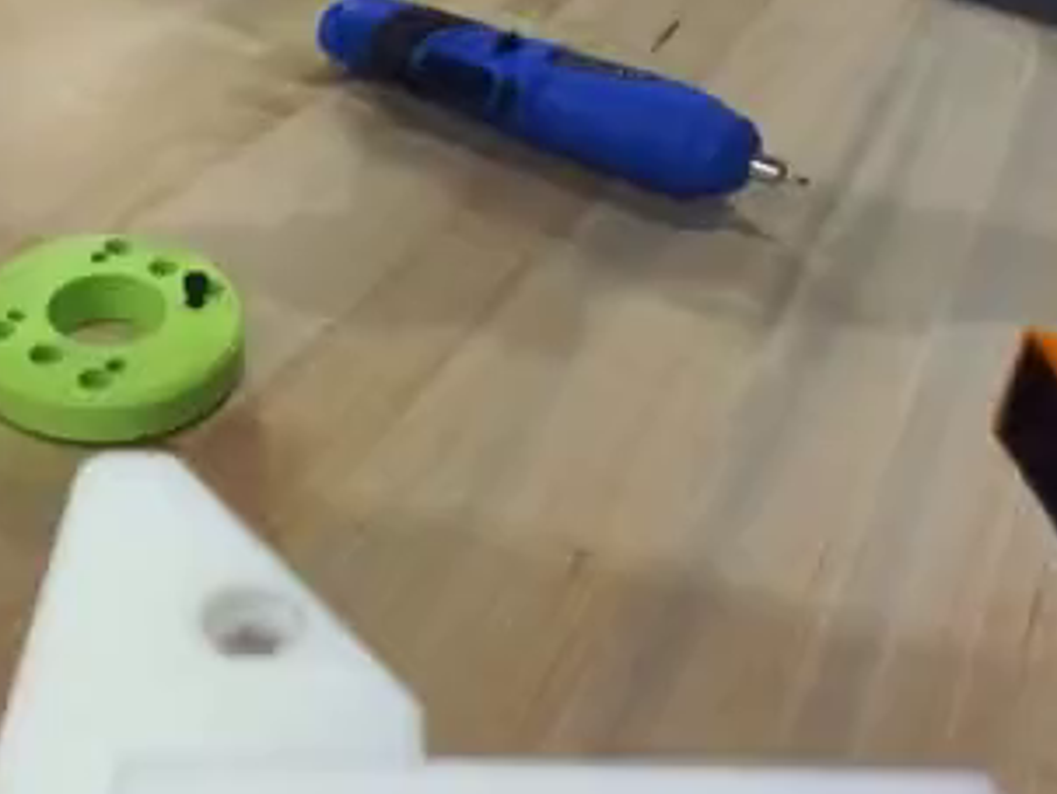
width of the screwdriver at pixel [603, 113] in scene (centimetres):
4
camera-to-screwdriver at pixel [603, 113] distance (centimetres):
53
the screwdriver at pixel [603, 113] maximum length (centimetres):
22
